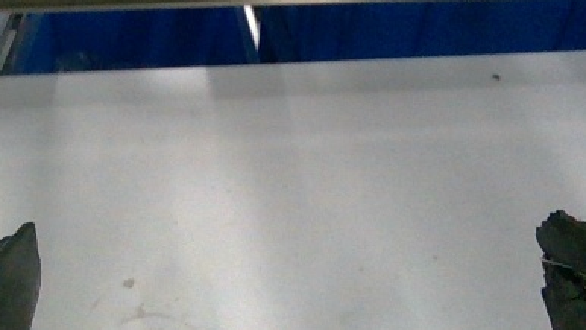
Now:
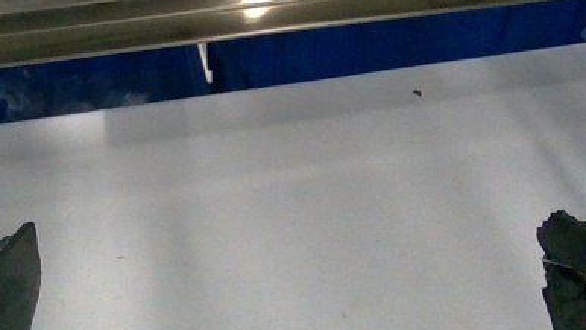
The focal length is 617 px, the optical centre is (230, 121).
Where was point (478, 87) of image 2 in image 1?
[554, 77]
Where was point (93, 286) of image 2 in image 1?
[204, 212]
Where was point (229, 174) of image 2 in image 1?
[324, 130]
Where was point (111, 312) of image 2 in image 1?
[222, 235]
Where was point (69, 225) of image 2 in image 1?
[179, 160]
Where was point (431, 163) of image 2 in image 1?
[511, 138]
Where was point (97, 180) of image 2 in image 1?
[203, 125]
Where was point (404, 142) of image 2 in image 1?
[485, 118]
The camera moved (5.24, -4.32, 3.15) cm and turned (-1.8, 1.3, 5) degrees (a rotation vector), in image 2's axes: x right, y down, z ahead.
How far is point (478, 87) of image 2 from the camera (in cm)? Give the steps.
Match in image 1: (554, 77)
Lens distortion: small
Without the rotation = (554, 77) rotated by (1.8, -1.3, -5) degrees = (532, 31)
Shift in y = 31 - 87 = -56 px
Pixels from centre = 31 - 121 = -90 px
Depth = (focal length * move down - pixels from centre * move ahead) / shift = (617 * (-4.32) - (-90) * 3.15) / (-56) = (-2665.44 - (-283.5)) / (-56) = -2381.94 / (-56) = 42.5 cm
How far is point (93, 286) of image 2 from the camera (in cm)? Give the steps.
Match in image 1: (204, 212)
Lens distortion: small
Without the rotation = (204, 212) rotated by (1.8, -1.3, -5) degrees = (197, 195)
Shift in x = 197 - 93 = 104 px
Pixels from centre = 197 - 230 = -33 px
Depth = (focal length * move right - pixels from centre * move ahead) / shift = (617 * 5.24 - (-33) * 3.15) / 104 = (3233.08 - (-103.95)) / 104 = 3337.03 / 104 = 32.1 cm
